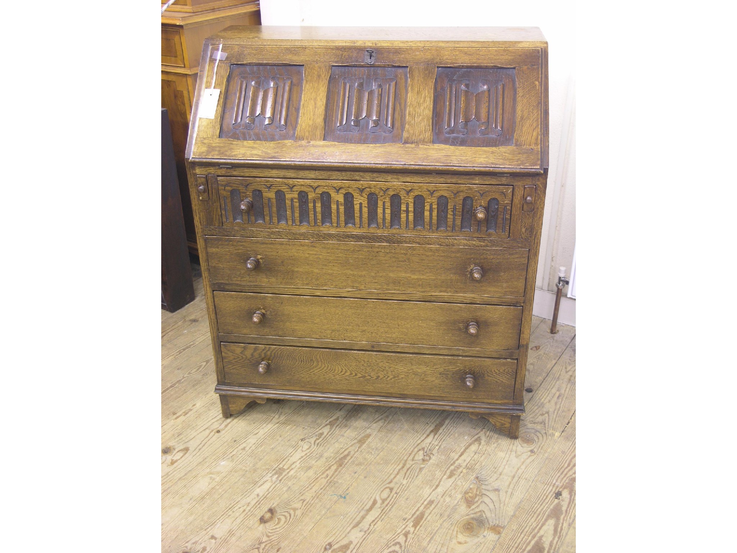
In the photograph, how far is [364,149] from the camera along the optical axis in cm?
164

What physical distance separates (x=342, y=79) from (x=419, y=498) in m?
1.23

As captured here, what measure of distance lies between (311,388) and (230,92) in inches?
37.8

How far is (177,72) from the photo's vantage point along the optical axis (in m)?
2.51

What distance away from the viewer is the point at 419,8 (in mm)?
2320

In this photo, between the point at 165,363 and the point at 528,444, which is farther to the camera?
the point at 165,363

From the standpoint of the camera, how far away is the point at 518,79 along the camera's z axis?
65.1 inches

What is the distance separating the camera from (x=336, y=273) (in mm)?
1805

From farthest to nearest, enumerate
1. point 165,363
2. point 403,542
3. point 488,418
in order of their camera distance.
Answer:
point 165,363 → point 488,418 → point 403,542

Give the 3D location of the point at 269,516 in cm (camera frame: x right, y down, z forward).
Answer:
(-28, 68, 174)

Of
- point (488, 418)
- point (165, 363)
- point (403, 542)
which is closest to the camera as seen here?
point (403, 542)

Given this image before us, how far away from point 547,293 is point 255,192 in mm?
1398

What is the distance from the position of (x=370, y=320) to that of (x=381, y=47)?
31.3 inches

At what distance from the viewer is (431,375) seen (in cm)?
194

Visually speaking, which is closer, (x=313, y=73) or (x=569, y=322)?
(x=313, y=73)

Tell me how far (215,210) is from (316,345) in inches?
20.6

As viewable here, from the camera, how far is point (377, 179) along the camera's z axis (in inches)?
65.2

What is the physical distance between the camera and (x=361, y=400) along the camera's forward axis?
2.02 meters

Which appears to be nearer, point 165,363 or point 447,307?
point 447,307

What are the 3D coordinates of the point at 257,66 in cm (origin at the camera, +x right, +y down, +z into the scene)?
(-32, -60, 175)

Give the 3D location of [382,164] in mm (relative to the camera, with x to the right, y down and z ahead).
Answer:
(38, -297, 1623)

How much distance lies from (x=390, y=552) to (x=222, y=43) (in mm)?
1496

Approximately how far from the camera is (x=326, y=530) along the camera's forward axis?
170 cm
